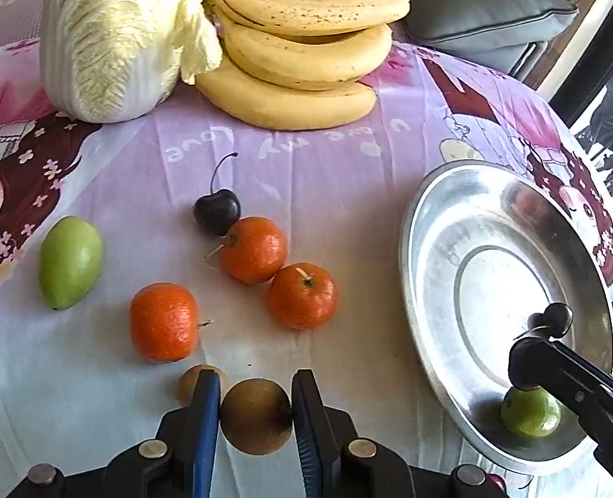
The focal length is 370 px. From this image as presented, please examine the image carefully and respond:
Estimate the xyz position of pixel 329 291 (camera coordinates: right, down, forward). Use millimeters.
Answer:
(12, 22, 192)

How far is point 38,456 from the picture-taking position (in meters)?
0.13

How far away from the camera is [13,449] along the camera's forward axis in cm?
12.3

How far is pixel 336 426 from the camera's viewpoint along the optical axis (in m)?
0.09

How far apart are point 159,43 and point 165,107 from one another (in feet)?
0.26

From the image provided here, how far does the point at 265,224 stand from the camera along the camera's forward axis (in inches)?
7.78

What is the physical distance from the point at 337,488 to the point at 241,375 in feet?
0.40

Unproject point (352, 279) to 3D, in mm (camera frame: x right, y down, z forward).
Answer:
(28, 18, 223)

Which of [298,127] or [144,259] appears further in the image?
[298,127]

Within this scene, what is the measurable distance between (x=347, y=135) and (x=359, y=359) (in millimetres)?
180

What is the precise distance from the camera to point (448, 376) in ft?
0.68

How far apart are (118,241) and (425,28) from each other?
1.641ft

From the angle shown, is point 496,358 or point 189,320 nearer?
point 189,320

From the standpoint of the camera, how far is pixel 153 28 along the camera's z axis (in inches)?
6.82

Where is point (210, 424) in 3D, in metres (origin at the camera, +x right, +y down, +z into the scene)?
(-0.025, 0.047, 0.087)

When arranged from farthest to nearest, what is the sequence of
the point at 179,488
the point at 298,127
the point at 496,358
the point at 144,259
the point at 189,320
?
the point at 298,127 → the point at 496,358 → the point at 144,259 → the point at 189,320 → the point at 179,488

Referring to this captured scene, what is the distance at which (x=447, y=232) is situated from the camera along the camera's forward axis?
0.861 ft

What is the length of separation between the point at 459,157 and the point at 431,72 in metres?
0.16

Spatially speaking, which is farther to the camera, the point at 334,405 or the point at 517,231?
the point at 517,231

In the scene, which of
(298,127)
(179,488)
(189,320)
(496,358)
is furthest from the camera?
(298,127)

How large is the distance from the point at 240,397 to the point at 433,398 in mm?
138

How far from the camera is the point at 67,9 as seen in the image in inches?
5.58

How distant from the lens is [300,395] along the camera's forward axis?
0.337 feet
